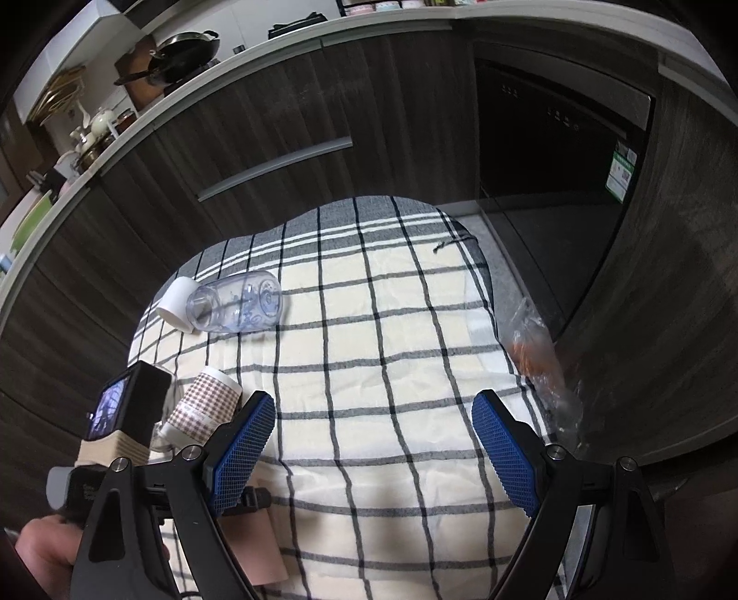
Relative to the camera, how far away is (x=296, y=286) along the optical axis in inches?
14.17

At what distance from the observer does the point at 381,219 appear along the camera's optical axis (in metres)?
0.40

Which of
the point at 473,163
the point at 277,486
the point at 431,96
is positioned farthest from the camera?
the point at 473,163

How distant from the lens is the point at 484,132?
2.232 feet

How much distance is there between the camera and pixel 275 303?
31.5cm

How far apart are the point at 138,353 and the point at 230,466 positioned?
0.47m

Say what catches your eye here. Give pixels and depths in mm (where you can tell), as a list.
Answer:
- clear plastic bottle (240,303)
- cloth (392,369): 270 mm
- white cup (178,303): 323 mm
- crumpled plastic bag (540,356)

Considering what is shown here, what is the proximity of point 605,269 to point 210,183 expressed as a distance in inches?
44.42

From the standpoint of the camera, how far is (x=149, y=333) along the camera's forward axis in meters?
0.39

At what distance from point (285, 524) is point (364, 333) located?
21.3cm

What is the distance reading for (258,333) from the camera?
1.098 ft

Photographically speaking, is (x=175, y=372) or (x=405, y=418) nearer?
(x=405, y=418)

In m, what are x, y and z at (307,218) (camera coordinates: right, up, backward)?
(-0.108, 0.163, -0.441)

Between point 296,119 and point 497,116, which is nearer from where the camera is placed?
point 497,116

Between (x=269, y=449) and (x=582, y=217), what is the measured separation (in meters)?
0.59

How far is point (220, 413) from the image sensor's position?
24.0 cm

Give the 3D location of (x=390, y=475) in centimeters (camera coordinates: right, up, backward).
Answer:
(1.5, -13.5, -21.5)

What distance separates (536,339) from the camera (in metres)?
0.64
